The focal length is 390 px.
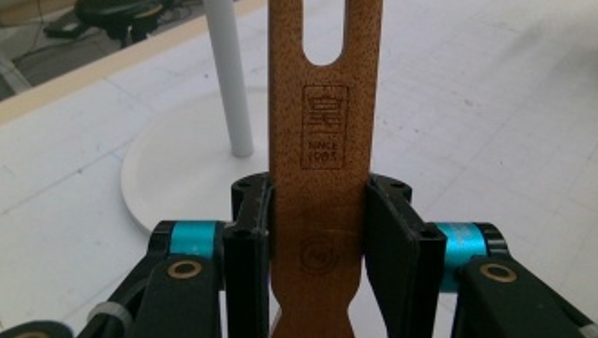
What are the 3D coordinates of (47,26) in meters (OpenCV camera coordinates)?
(-1.317, -0.749, 2.017)

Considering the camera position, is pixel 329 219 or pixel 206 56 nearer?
pixel 329 219

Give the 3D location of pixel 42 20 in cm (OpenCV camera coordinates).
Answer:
(-144.1, -83.2, 215.9)

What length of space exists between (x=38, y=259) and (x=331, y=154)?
0.270 metres

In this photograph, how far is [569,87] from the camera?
42.1 centimetres

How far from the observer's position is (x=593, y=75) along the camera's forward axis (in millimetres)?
437

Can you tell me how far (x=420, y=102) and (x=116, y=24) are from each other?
1051mm

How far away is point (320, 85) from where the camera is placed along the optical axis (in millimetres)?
97

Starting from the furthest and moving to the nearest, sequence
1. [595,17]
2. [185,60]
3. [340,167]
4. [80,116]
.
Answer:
[595,17] → [185,60] → [80,116] → [340,167]

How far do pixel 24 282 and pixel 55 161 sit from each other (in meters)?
0.130

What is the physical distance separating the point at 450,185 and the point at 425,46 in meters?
0.240

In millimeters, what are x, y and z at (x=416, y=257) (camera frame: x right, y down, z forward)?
(22, 16, 73)

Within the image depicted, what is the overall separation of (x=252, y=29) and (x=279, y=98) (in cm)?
48.1

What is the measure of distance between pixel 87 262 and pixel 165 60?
0.962 feet

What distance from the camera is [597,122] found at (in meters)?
0.378

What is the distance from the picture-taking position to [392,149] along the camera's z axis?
0.354 metres

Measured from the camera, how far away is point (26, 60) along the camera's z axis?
184.7 centimetres

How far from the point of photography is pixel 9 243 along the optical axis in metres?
0.281

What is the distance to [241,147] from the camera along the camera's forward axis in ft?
1.064

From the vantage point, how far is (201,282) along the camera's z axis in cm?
6.5

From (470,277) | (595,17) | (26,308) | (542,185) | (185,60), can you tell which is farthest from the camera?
(595,17)

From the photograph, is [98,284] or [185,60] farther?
[185,60]

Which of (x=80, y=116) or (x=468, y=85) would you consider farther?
(x=468, y=85)
